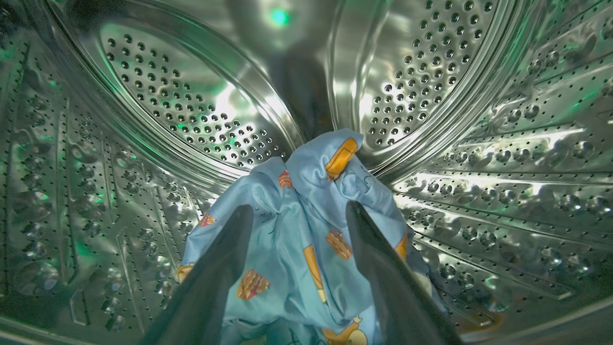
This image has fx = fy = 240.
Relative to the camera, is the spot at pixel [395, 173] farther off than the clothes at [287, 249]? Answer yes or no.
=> yes
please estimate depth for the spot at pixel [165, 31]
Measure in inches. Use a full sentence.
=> The camera sees the spot at pixel [165, 31] at a depth of 10.4 inches.
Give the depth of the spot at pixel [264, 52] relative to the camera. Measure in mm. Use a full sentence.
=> The spot at pixel [264, 52] has a depth from the camera of 280 millimeters.
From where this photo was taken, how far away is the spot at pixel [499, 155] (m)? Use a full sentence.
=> The z-distance from the camera to the spot at pixel [499, 155] is 0.249 meters.
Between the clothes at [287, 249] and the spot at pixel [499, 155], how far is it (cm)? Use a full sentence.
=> Measured in 3D, the distance from the spot at pixel [499, 155] to the clothes at [287, 249] is 26.1 centimeters.
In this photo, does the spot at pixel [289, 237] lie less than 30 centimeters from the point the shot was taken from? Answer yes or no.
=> yes
